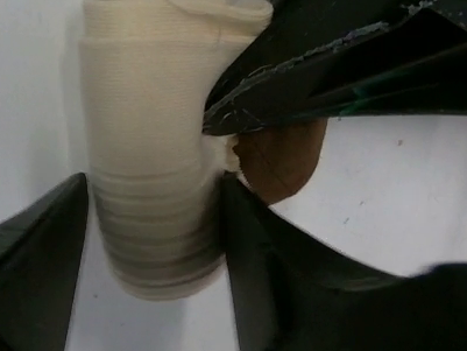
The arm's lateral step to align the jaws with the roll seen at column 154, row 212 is 0.001 m right.
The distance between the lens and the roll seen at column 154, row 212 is 0.135 m.
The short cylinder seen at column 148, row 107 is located 0.034 m from the end effector's fingertips.
